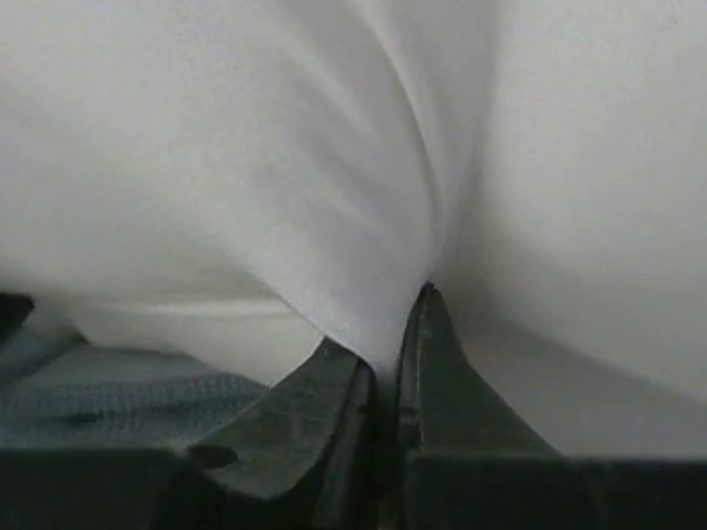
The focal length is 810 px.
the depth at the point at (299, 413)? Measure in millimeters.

approximately 90 mm

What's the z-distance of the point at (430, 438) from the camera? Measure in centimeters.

approximately 8 cm

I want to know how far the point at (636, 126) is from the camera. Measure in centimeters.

approximately 14 cm

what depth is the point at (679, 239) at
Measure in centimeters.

approximately 14 cm

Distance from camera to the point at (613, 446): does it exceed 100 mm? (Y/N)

Y

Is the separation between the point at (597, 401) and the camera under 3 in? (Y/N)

N

